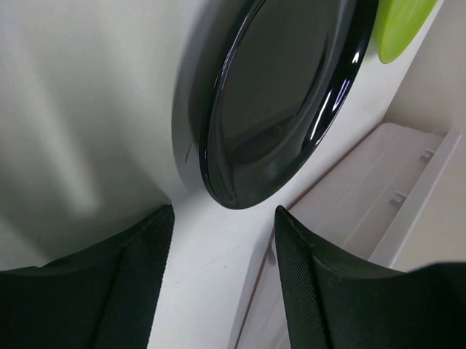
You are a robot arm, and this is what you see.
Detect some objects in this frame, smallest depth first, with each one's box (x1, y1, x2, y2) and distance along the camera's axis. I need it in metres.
black plate: [199, 0, 378, 209], 0.155 m
green plastic bowl: [374, 0, 437, 64], 0.241 m
white plastic bin: [237, 124, 461, 349], 0.309 m

